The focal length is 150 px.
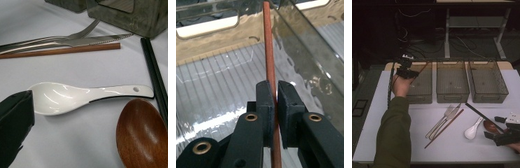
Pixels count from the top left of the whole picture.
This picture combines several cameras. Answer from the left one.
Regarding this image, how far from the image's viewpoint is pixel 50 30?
0.295 m

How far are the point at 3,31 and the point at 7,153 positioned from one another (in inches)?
13.13

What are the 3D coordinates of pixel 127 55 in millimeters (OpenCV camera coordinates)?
(60, -39, 207)

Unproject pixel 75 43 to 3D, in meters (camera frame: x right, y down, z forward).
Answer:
(-0.014, -0.064, 0.244)

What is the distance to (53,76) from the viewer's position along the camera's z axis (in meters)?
0.206

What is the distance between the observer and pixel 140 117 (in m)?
0.131

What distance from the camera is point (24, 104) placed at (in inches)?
2.97

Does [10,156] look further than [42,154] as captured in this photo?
No

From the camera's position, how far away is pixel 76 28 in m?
0.283

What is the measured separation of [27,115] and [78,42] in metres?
0.185

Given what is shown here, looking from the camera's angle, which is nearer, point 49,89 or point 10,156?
point 10,156

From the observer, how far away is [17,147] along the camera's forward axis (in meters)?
0.071

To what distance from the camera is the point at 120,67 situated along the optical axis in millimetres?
194

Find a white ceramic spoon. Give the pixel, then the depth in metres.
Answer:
(58, 98), 0.162 metres

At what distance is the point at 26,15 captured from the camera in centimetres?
36.8

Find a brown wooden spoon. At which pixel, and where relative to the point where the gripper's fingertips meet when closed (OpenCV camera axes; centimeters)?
(143, 134), offset (3.6, 3.6, 1.3)

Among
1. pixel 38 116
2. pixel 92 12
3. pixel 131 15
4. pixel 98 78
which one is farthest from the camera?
pixel 92 12

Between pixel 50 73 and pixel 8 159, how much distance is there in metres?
0.153

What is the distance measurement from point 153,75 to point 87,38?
123 millimetres
